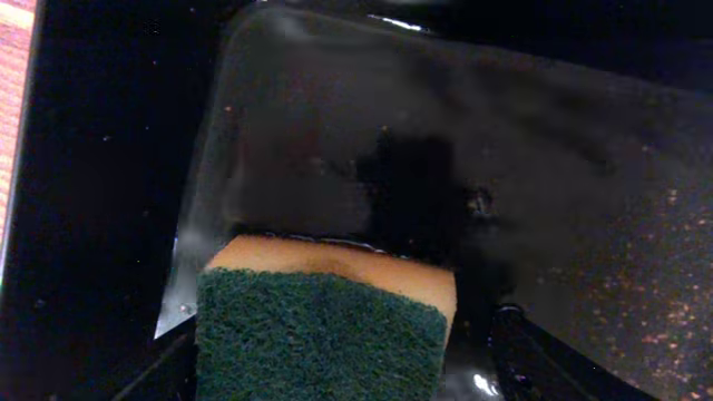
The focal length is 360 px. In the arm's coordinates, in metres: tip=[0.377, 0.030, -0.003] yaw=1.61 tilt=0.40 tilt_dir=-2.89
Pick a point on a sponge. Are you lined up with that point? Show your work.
Sponge: at (324, 335)
Going straight down, the gripper lands at: (355, 329)
Error right in the image ≈ -0.005 m
Error up in the image ≈ 0.007 m
Image right, in the arm's axes = (cos(yaw), sin(yaw)) = (cos(1.61), sin(1.61)) = (-0.039, 0.999)
Image up, in the arm's axes = (-sin(yaw), cos(yaw)) = (-0.999, -0.039)
Move = error right × image right + error up × image up = -0.005 × (-0.039, 0.999) + 0.007 × (-0.999, -0.039) = (-0.007, -0.005) m
Target = tip + move = (0.377, 0.030) + (-0.007, -0.005) = (0.370, 0.025) m
Length of the move = √((-0.007)² + (-0.005)²) = 0.009 m
Lined up (within 0.02 m)? 0.009 < 0.02, so yes
